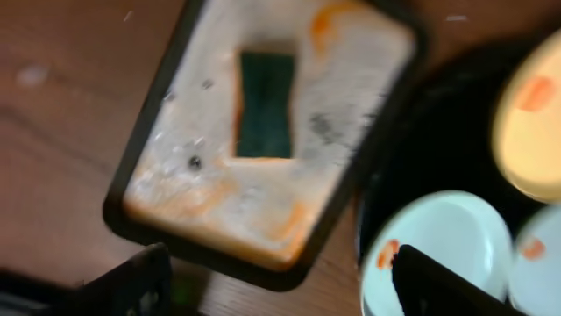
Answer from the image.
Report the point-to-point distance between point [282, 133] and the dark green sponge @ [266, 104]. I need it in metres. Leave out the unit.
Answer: 0.029
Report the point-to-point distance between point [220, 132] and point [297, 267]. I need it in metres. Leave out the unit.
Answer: 0.147
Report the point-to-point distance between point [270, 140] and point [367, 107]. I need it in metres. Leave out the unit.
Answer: 0.092
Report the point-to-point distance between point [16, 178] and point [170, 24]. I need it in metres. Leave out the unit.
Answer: 0.193
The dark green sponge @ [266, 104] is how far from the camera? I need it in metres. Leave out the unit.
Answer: 0.247
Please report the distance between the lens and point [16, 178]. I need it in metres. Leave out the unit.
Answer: 0.249
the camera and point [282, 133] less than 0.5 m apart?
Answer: yes
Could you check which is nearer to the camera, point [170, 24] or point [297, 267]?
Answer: point [170, 24]
